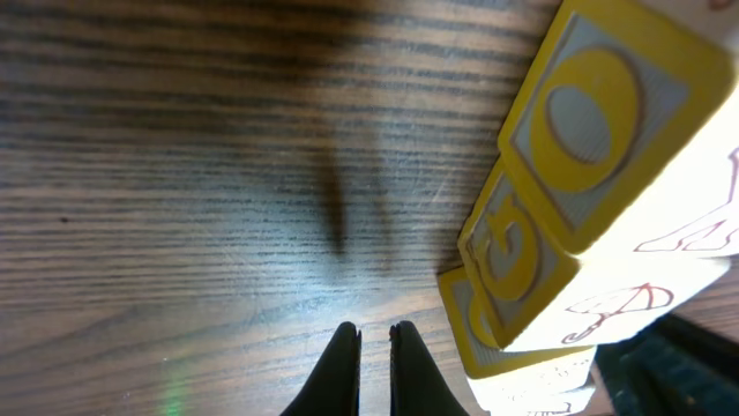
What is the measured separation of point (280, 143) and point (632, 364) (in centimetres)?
11.2

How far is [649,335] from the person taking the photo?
99 millimetres

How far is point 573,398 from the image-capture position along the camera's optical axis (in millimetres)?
102

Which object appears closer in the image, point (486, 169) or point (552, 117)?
point (552, 117)

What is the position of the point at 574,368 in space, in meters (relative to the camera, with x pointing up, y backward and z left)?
(-0.037, -0.087, -0.047)

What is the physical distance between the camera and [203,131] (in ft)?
0.203

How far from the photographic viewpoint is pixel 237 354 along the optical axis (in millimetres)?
122

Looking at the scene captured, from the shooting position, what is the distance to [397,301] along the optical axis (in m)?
0.112

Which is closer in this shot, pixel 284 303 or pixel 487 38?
pixel 487 38

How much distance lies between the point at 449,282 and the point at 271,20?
0.077m

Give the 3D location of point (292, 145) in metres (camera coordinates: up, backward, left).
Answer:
(0.011, -0.067, 0.014)

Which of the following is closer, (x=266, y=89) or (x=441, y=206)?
(x=266, y=89)

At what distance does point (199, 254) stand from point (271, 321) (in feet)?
0.119

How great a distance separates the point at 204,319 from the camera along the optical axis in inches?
4.10

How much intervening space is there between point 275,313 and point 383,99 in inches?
2.84

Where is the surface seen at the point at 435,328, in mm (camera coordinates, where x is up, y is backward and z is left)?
(-42, -131, -22)

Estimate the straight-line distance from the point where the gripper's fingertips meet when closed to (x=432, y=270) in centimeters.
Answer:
2.6

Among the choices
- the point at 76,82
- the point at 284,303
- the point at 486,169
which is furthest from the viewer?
the point at 284,303

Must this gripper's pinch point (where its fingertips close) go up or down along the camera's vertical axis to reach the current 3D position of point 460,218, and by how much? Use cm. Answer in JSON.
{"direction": "up", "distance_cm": 3.1}

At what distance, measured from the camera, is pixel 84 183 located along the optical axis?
6.5 centimetres

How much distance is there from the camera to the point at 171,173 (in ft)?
0.219

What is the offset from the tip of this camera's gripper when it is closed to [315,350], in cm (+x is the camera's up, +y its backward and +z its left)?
(-1.5, -3.4, 1.8)

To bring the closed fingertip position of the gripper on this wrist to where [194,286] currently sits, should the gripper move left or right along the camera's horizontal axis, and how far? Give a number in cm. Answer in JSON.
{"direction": "left", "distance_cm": 4.3}

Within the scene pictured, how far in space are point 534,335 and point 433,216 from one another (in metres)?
0.032

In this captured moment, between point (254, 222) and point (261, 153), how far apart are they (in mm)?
19

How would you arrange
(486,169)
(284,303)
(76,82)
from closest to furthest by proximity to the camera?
(76,82), (486,169), (284,303)

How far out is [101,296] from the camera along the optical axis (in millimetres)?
90
